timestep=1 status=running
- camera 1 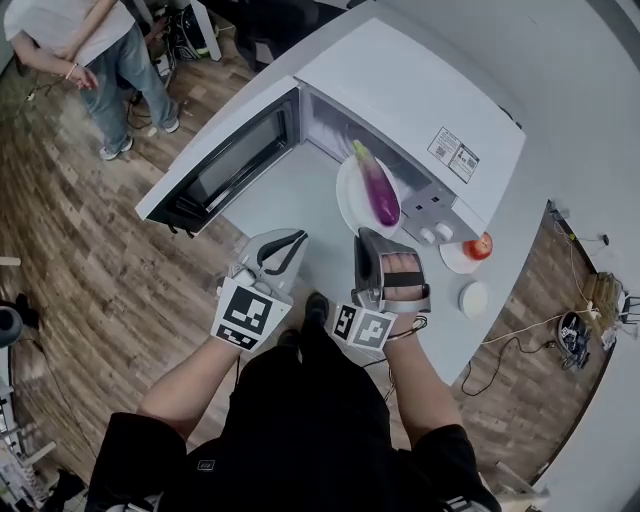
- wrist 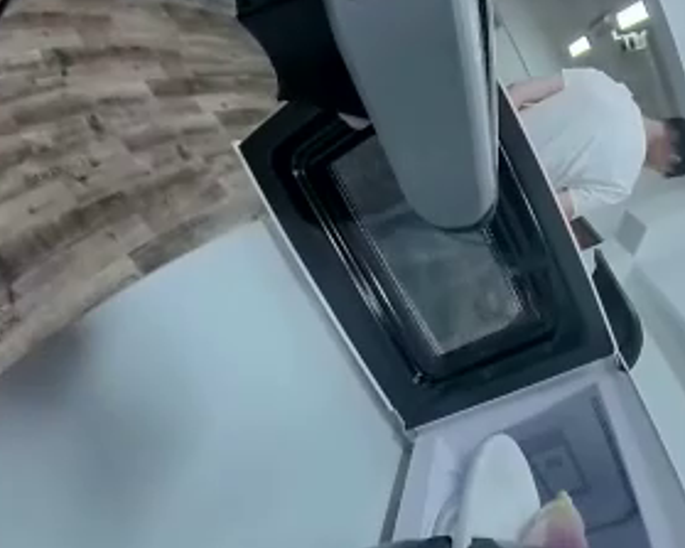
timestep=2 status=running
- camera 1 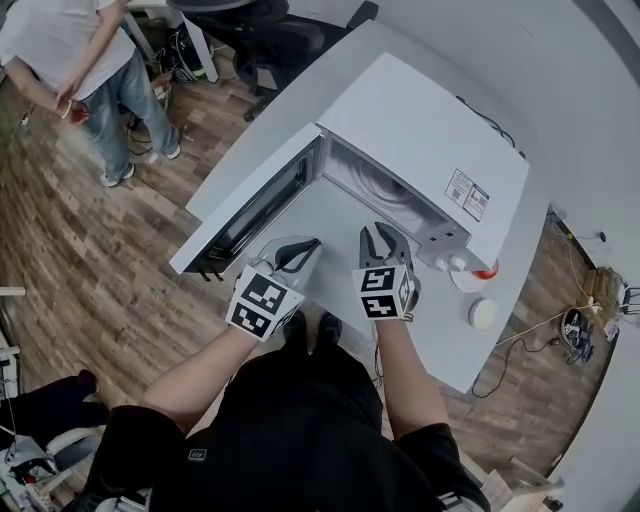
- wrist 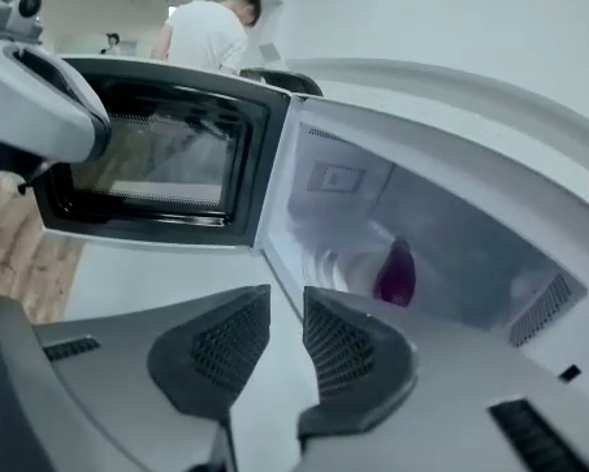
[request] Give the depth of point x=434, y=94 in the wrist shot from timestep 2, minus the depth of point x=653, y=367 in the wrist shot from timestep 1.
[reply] -19.5 inches
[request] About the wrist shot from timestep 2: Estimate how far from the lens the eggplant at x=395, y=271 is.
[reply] approx. 11.2 inches
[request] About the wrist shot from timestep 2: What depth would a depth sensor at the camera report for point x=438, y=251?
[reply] approx. 13.6 inches
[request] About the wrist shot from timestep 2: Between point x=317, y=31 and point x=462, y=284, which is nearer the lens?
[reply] point x=462, y=284
